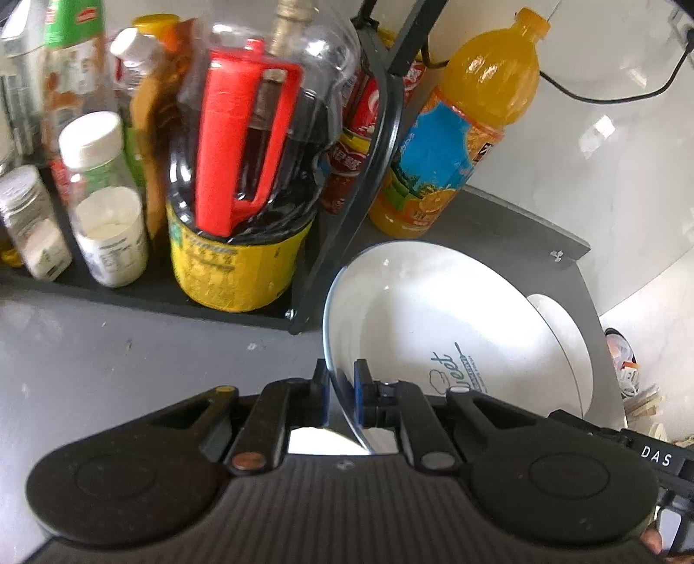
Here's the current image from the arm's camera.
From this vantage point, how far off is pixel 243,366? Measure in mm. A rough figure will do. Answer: The depth is 231 millimetres.
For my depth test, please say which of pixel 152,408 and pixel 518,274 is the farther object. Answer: Pixel 518,274 is further away.
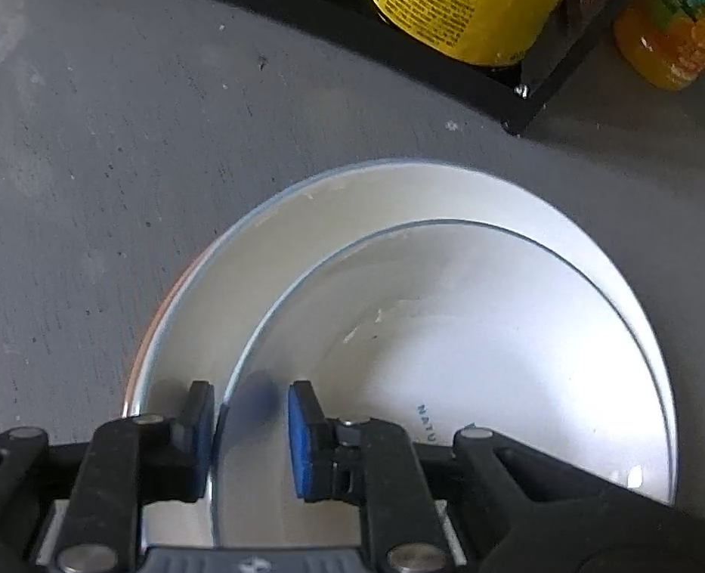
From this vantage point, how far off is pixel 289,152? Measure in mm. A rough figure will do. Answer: The depth is 238 millimetres.
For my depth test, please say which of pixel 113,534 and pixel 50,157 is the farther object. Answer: Pixel 50,157 is further away.
